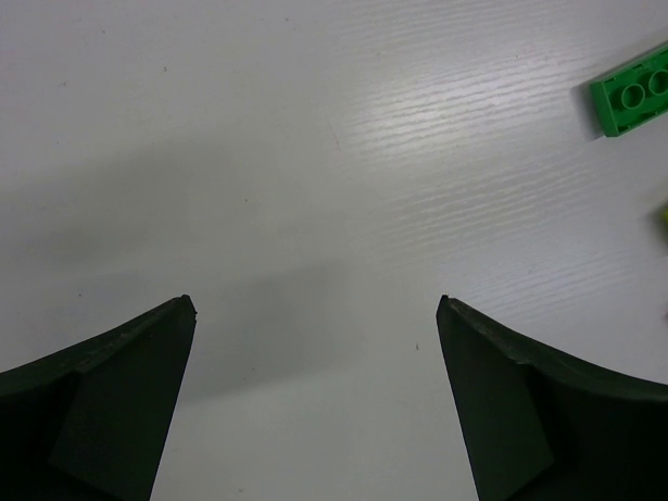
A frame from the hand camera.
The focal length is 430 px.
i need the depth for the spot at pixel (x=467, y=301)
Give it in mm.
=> 255
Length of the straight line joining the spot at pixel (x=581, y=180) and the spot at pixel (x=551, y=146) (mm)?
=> 28
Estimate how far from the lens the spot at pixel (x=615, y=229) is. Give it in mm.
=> 253
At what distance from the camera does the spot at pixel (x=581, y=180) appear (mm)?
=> 244
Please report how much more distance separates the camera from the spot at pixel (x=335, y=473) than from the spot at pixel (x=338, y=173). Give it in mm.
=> 42
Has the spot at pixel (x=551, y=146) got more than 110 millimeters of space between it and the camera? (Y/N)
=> Y
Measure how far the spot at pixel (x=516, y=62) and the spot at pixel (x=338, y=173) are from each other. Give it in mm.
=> 112
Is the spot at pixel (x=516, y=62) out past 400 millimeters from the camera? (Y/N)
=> N
